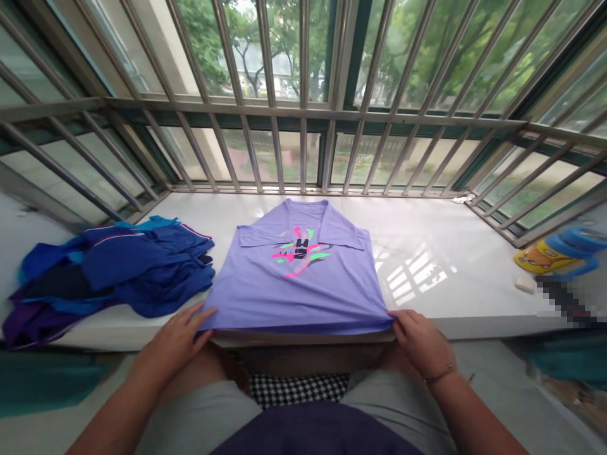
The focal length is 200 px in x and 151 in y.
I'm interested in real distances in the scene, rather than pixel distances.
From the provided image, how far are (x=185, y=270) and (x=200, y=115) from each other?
66.7 centimetres

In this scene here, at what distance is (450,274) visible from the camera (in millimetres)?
1084

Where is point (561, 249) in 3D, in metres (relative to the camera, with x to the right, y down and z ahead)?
(0.751, 0.084, 0.502)

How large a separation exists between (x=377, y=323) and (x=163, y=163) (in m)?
1.120

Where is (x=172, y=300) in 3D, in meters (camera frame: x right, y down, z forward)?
(-0.317, 0.235, 0.527)

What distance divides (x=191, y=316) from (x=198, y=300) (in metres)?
0.050

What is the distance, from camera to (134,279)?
508 millimetres

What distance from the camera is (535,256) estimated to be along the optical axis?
56.2cm

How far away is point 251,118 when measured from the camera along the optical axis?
2.369ft

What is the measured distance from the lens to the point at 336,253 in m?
0.656

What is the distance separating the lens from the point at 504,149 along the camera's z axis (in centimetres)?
71.5

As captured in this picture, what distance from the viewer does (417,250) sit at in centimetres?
137.5

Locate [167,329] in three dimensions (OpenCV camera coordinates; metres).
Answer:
(-0.280, 0.280, 0.453)

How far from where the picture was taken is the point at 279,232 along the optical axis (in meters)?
0.732

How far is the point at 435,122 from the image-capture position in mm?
622

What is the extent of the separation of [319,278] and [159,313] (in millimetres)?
401
